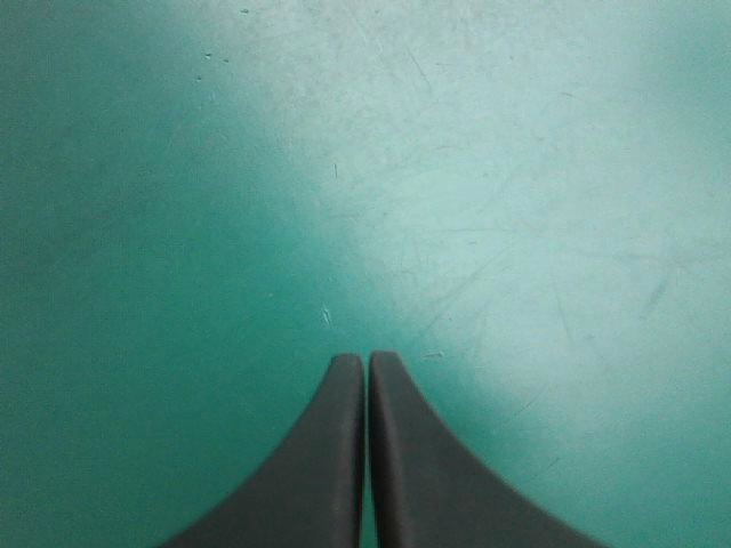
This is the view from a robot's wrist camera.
the surface at (543, 339) distance to camera (cm) = 23.6
true distance the surface at (640, 94) to the surface at (629, 99) (cm) = 0.5
straight-line distance the surface at (311, 54) to the surface at (72, 355) (cm) = 18.0
distance camera to the surface at (72, 355) (cm) = 26.1
additional distance the surface at (311, 54) beyond the surface at (556, 409) (cm) = 4.4
the surface at (296, 88) camera depth (cm) = 27.2
Euclidean distance the surface at (543, 339) to the surface at (556, 409) (cm) = 2.8
